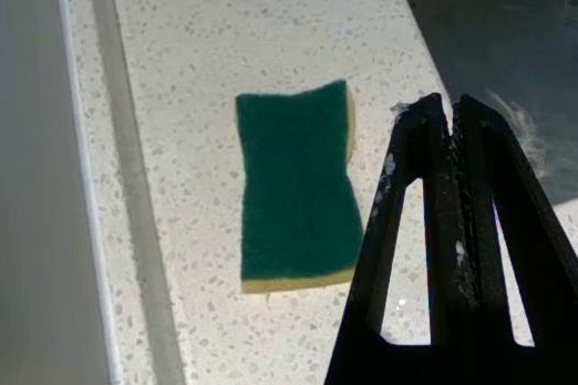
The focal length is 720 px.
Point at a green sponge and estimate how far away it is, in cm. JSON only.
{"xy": [301, 224], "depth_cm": 32.8}
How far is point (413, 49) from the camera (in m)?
0.376
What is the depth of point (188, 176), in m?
0.350
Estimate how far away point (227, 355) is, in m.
0.310
